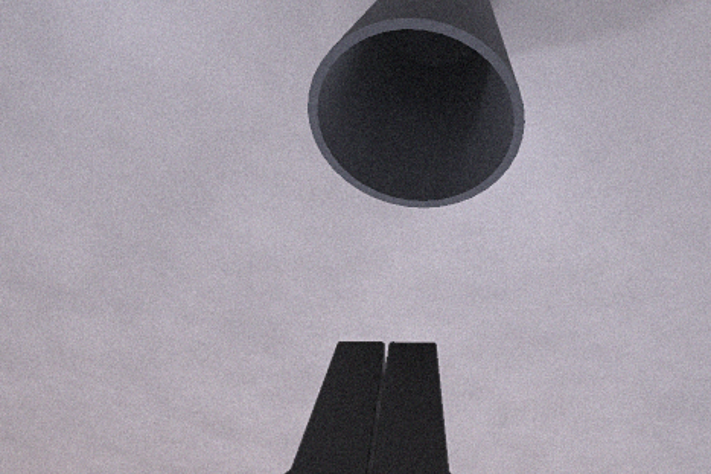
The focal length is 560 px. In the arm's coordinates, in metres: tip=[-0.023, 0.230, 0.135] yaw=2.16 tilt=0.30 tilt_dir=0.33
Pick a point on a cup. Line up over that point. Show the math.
Cup: at (420, 93)
Where the gripper would land: (442, 46)
Gap right in the image ≈ -0.008 m
Gap up in the image ≈ -0.012 m
Image right, in the arm's axes = (cos(yaw), sin(yaw)) = (cos(2.16), sin(2.16)) = (-0.556, 0.831)
Image up, in the arm's axes = (-sin(yaw), cos(yaw)) = (-0.831, -0.556)
Move = gap right · image right + gap up · image up = -0.008 · (-0.556, 0.831) + (-0.012) · (-0.831, -0.556) = (0.014, 0.000) m
Target = tip + move = (-0.023, 0.230) + (0.014, 0.000) = (-0.009, 0.230) m
Length of the move = √(0.014² + 0.000²) = 0.014 m
Already lined up (within 0.02 m)? 0.014 < 0.02, so yes
